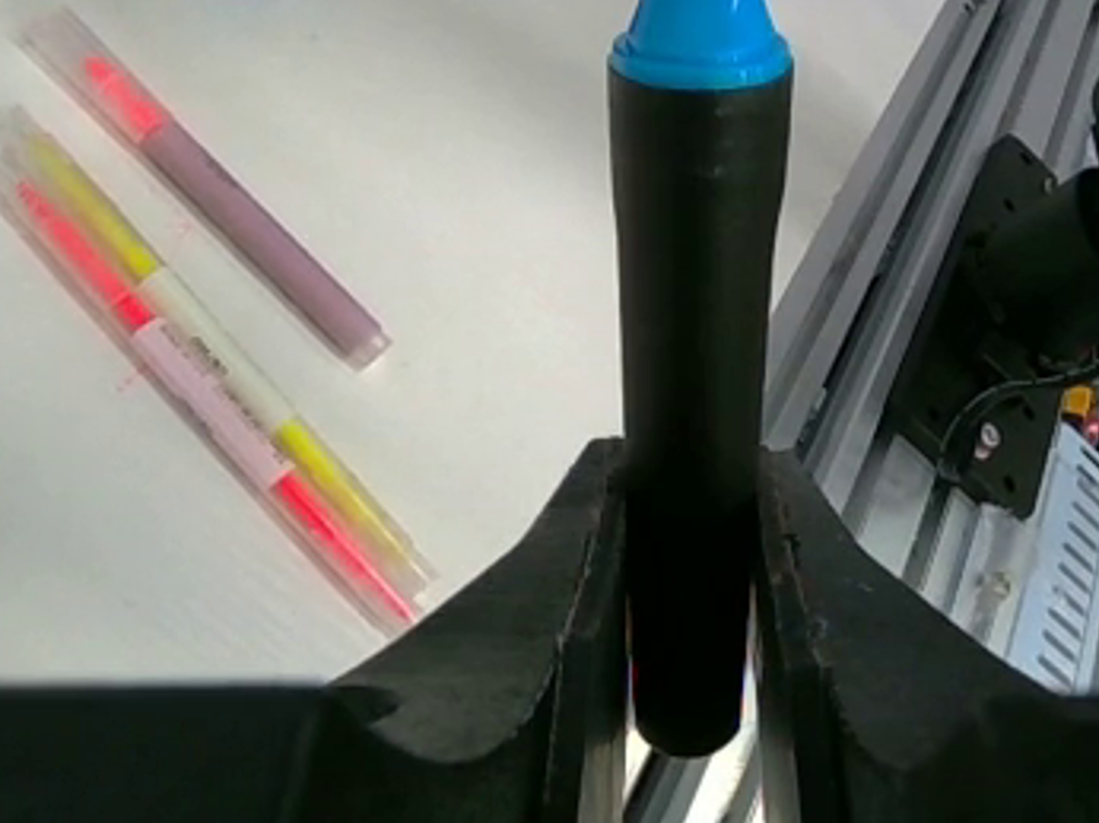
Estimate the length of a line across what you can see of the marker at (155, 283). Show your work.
True size ~ 15.6 cm
Endpoints: (3, 114), (428, 587)
Size in pixels = sqrt((428 - 3)**2 + (587 - 114)**2) = 636 px
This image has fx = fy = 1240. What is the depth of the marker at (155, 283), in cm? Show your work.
Distance from the camera = focal length * true size / size in pixels = 1240 * 15.6 / 636 = 30.4 cm
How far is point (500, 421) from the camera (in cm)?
34.8
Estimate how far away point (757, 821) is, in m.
0.34
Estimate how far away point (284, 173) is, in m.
0.34
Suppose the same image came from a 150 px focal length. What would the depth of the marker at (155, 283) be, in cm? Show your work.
Distance from the camera = focal length * true size / size in pixels = 150 * 15.6 / 636 = 3.7 cm
